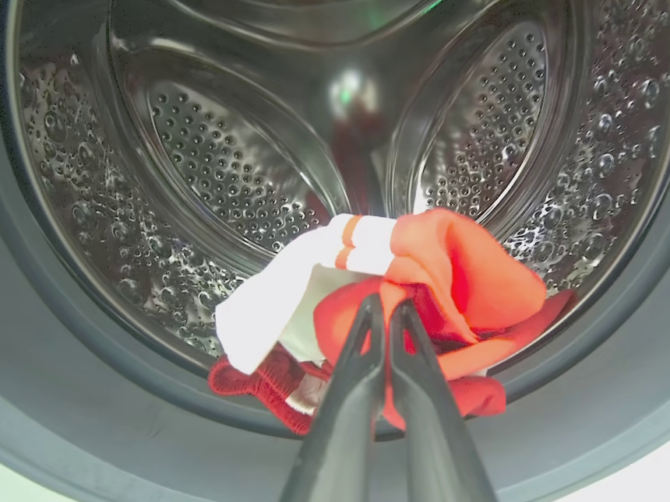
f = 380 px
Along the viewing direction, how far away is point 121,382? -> 17.4 cm
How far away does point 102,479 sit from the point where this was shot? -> 14.5 cm
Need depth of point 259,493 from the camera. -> 16.6 cm
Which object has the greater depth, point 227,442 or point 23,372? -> point 227,442
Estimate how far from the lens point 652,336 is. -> 14.1 cm
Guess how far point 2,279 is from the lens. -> 14.6 cm
